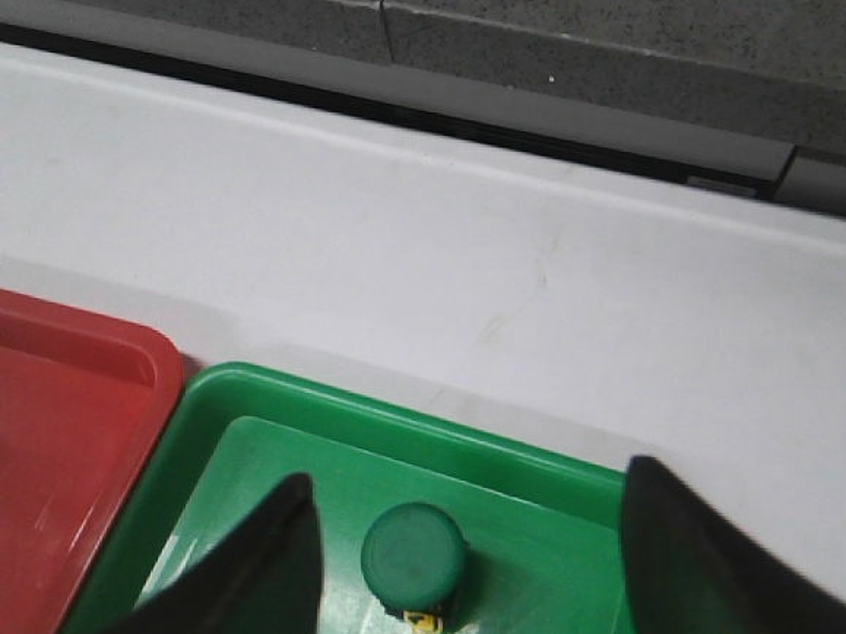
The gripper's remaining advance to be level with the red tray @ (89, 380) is 25.5 cm.
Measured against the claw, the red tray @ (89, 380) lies left.
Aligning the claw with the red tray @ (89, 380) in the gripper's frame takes 20.6 cm left and 9.5 cm down.
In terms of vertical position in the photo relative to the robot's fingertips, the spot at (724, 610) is further down.
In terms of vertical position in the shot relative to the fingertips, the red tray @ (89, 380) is further up.
